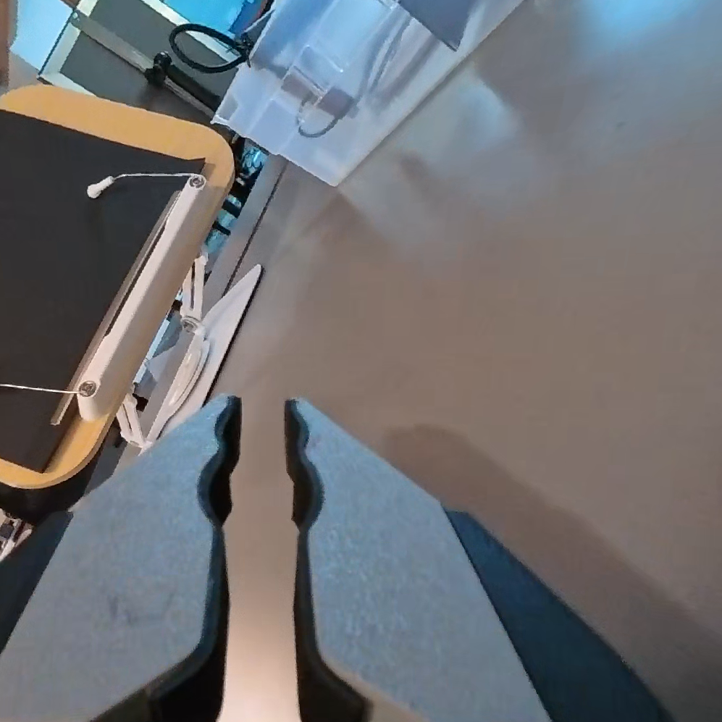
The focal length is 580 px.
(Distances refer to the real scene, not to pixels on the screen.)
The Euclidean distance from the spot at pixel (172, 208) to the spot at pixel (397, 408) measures three hundred twenty-seven millimetres.
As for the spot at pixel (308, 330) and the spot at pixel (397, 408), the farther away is the spot at pixel (308, 330).
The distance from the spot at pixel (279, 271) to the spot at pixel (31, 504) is one thousand five hundred sixty-three millimetres.
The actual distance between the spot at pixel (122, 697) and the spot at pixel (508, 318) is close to one hundred seventy-one millimetres.
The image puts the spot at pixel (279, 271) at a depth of five hundred two millimetres.
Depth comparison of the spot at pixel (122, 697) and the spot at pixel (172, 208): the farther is the spot at pixel (172, 208).
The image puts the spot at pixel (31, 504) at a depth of one thousand six hundred twenty-six millimetres.
